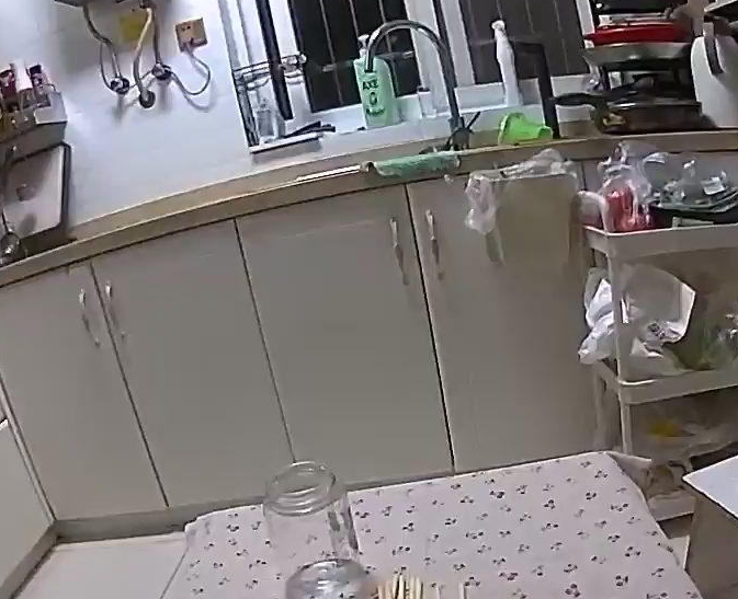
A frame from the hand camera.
Of the point at column 276, row 430 and the point at column 665, row 129, the shallower in depth is the point at column 665, row 129.
The z-distance from the camera to the point at column 522, row 502 is 2 feet.
The point at column 276, row 430 lies at a distance from the point at column 145, row 198 of about 3 feet.
The estimated depth of the point at column 438, row 96 from the camera is 6 feet.
The distance between the camera and the point at column 145, row 198 comes out to 7 feet.
